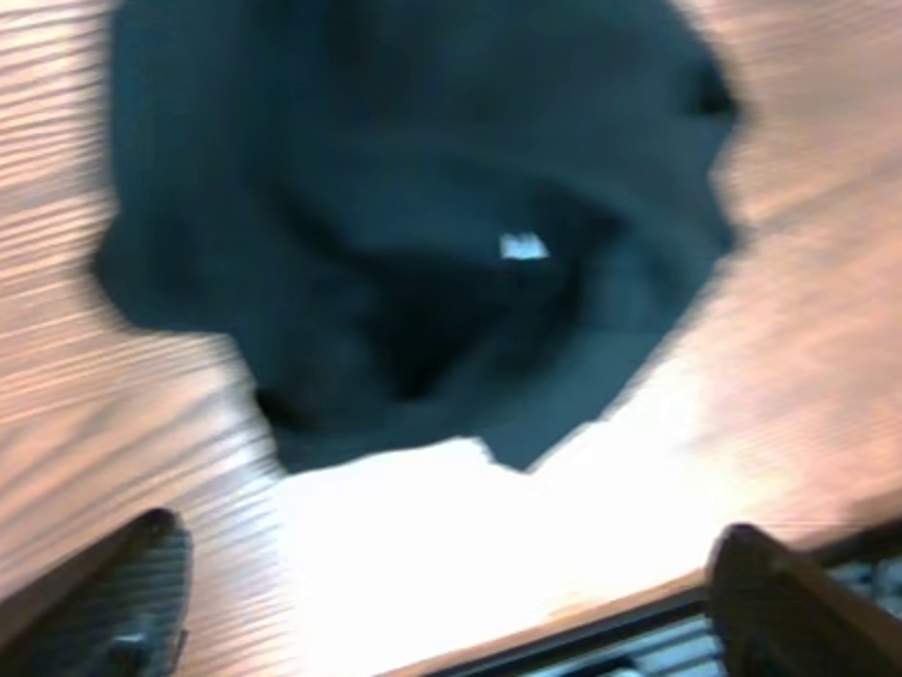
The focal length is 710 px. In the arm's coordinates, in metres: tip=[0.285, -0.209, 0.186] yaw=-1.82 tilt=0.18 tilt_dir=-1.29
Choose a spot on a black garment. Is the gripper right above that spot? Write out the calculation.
Black garment: at (424, 108)
Where the gripper would land: (380, 227)
Error right in the image ≈ 0.017 m
Error up in the image ≈ 0.039 m
Image right, in the arm's axes = (cos(yaw), sin(yaw)) = (cos(-1.82), sin(-1.82)) = (-0.247, -0.969)
Image up, in the arm's axes = (-sin(yaw), cos(yaw)) = (0.969, -0.247)
Move = error right · image right + error up · image up = 0.017 · (-0.247, -0.969) + 0.039 · (0.969, -0.247) = (0.034, -0.026) m
Target = tip + move = (0.285, -0.209) + (0.034, -0.026) = (0.319, -0.235) m
Length of the move = √(0.034² + (-0.026)²) = 0.043 m
Lined up (within 0.02 m)? 0.043 ≥ 0.02, so no
